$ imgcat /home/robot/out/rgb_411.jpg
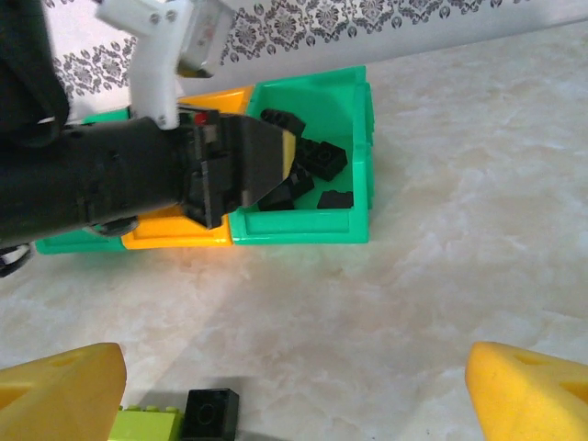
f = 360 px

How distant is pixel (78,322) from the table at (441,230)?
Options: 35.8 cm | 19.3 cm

35.8 cm

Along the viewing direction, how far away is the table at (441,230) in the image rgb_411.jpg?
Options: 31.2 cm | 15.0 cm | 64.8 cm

31.2 cm

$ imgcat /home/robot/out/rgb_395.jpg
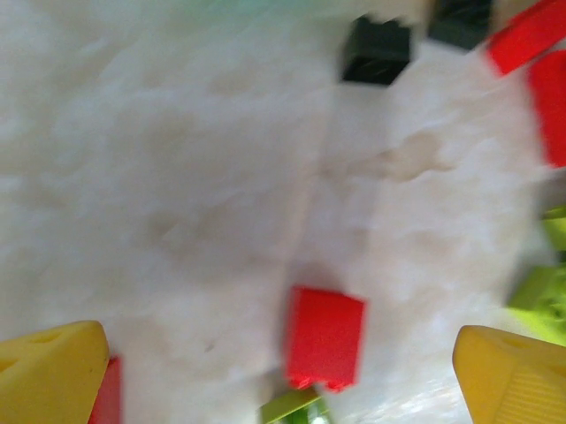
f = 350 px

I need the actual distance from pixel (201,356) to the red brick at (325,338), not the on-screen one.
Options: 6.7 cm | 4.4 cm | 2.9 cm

6.7 cm

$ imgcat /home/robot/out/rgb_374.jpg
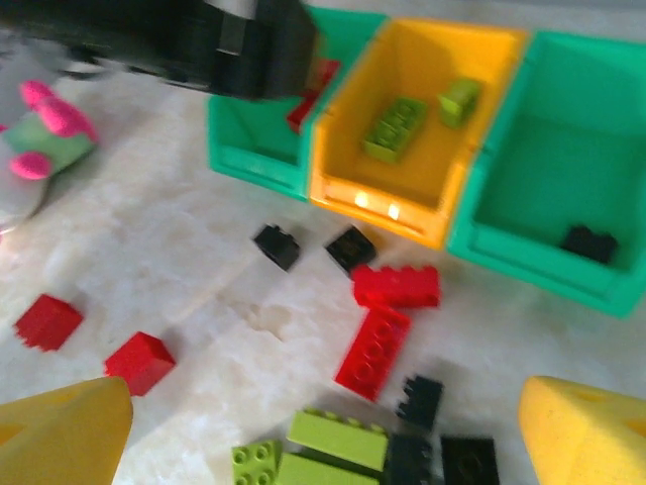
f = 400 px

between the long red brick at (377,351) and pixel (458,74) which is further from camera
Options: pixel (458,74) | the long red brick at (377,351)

pixel (458,74)

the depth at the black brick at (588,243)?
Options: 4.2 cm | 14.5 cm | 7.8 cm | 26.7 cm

26.7 cm

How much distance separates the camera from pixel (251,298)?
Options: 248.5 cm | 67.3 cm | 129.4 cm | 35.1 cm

35.1 cm

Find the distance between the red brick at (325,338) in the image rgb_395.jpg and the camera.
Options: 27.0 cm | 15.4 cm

15.4 cm

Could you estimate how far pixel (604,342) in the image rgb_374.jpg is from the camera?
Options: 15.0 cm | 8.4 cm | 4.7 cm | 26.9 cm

26.9 cm

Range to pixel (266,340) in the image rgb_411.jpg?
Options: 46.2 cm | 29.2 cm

29.2 cm

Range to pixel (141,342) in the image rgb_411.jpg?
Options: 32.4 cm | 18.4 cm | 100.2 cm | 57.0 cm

32.4 cm

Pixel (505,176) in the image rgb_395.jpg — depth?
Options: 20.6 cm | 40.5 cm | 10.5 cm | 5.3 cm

20.6 cm

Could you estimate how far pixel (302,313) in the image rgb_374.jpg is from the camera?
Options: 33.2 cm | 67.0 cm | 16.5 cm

33.2 cm

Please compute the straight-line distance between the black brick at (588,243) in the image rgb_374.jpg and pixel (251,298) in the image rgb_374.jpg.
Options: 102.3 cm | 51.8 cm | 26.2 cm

26.2 cm

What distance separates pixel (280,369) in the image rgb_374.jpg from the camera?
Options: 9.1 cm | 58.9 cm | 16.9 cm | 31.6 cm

31.6 cm

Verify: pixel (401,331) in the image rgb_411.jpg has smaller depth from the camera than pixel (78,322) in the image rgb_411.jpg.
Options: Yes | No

Yes

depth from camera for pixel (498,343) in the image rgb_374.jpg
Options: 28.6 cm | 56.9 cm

28.6 cm

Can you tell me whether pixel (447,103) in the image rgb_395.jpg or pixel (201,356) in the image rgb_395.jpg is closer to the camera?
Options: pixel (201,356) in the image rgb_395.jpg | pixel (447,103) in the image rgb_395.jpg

pixel (201,356) in the image rgb_395.jpg

